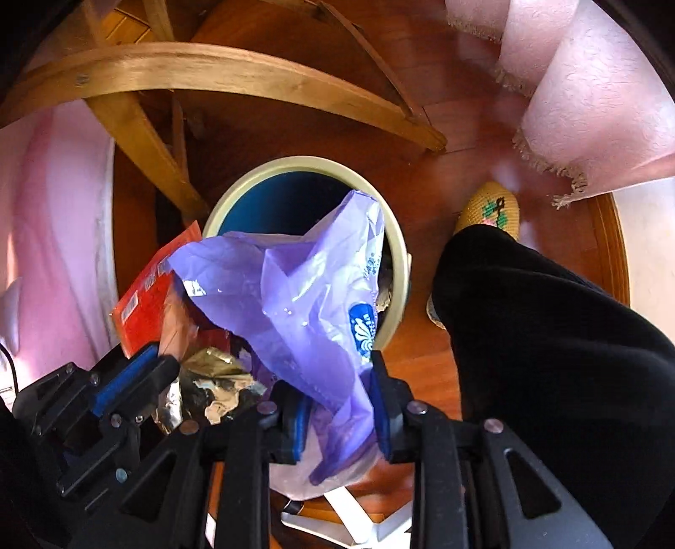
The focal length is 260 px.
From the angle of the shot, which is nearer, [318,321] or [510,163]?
[318,321]

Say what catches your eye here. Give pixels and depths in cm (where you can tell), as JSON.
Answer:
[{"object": "pink fringed cloth", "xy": [590, 105]}, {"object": "crumpled purple plastic bag", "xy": [303, 296], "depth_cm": 8.1}, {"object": "orange bag", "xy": [143, 296]}]

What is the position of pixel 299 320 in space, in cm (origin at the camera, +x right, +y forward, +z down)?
(-1.2, 7.8, 0.9)

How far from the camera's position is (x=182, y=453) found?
5.0 centimetres

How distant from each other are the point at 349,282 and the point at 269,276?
33mm

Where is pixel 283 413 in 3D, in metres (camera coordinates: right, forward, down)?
(-0.017, 0.075, 0.039)

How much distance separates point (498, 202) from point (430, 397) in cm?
35.9

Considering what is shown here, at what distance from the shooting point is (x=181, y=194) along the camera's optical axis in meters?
0.266

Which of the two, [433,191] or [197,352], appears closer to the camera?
[197,352]

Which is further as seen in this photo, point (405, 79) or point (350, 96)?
point (405, 79)

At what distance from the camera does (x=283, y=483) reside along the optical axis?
85 mm

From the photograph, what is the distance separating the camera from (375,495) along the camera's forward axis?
1.542 ft

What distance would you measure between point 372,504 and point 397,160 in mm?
753

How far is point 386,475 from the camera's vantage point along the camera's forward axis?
46.3 cm

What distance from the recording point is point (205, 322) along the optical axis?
0.113m

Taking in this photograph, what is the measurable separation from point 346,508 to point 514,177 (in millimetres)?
669

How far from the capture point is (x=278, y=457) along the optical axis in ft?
0.215

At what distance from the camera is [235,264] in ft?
0.280
